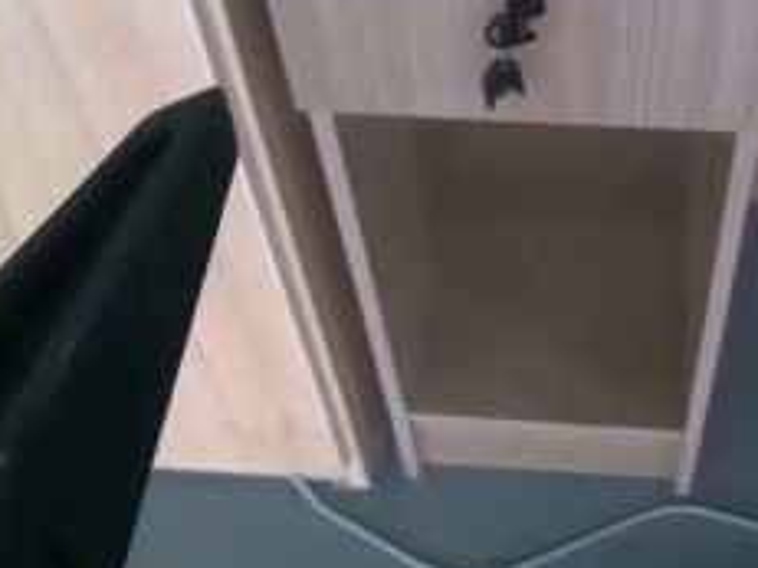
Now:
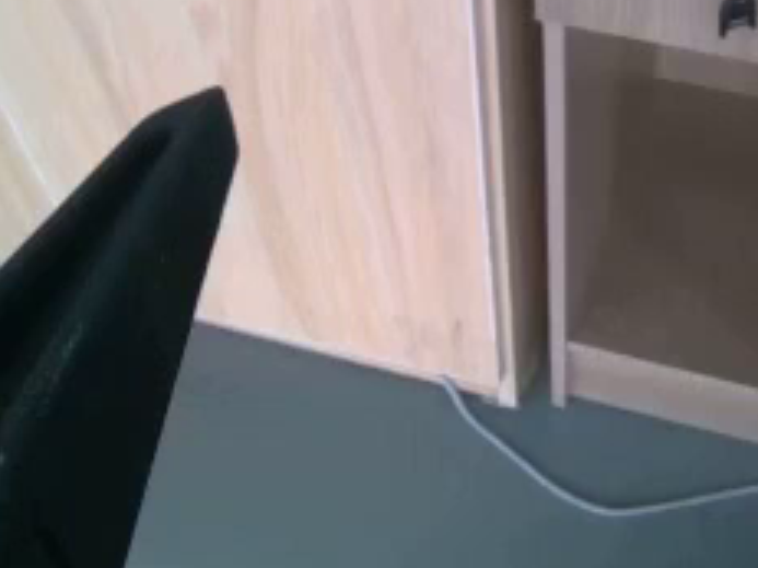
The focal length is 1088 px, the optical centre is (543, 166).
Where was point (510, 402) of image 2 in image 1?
[362, 483]
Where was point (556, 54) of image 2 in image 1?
[329, 141]
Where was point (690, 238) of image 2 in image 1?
[520, 280]
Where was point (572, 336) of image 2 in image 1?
[412, 408]
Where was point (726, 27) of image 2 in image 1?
[494, 96]
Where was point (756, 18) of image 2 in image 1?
[523, 82]
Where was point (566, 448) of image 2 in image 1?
[427, 520]
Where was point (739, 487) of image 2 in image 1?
[608, 526]
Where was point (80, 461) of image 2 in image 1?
on the gripper
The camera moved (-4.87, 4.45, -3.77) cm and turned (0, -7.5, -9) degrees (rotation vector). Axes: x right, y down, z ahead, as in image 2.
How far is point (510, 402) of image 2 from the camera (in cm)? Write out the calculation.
In image 1: (362, 483)
Lens distortion: small
With the camera's turn undone = (362, 483) rotated by (0, 7.5, 9) degrees = (459, 457)
Shift in y = 457 - 402 = 55 px
Pixels from centre = 457 - 166 = 291 px
Depth = (focal length × move down - pixels from centre × move ahead) / shift = (1088 × 4.45 - 291 × (-3.77)) / 55 = (4841.6 - (-1097.07)) / 55 = 5938.67 / 55 = 108.0 cm
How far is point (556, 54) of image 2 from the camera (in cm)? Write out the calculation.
In image 1: (329, 141)
Lens distortion: small
With the camera's turn undone = (329, 141) rotated by (0, 7.5, 9) degrees = (480, 120)
Shift in x = 480 - 556 = -76 px
Pixels from centre = 480 - 543 = -63 px
Depth = (focal length × move right - pixels from centre × move ahead) / shift = (1088 × (-4.87) - (-63) × (-3.77)) / (-76) = (-5298.56 - 237.51) / (-76) = -5536.07 / (-76) = 72.8 cm
